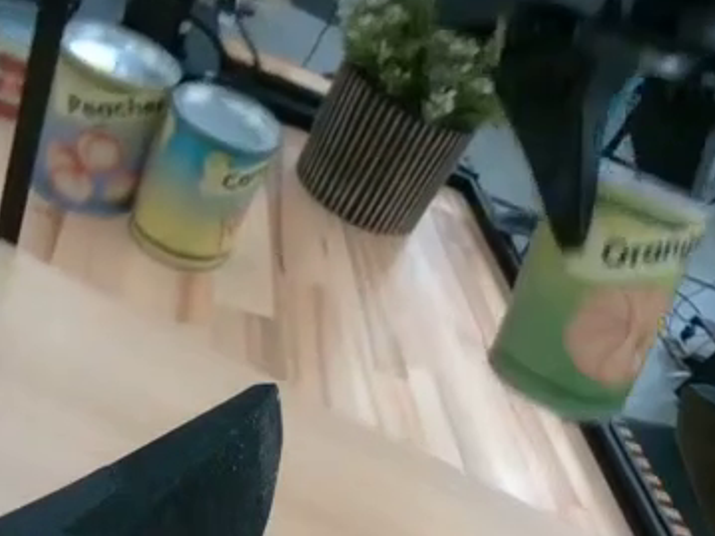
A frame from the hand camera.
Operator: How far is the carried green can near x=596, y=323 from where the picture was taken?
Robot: Maybe 10.4 inches.
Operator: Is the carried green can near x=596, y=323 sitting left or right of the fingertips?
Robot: Going by the photo, right.
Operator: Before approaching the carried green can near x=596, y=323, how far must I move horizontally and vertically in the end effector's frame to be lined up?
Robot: Shift 2.3 inches to the right and 1.8 inches down.
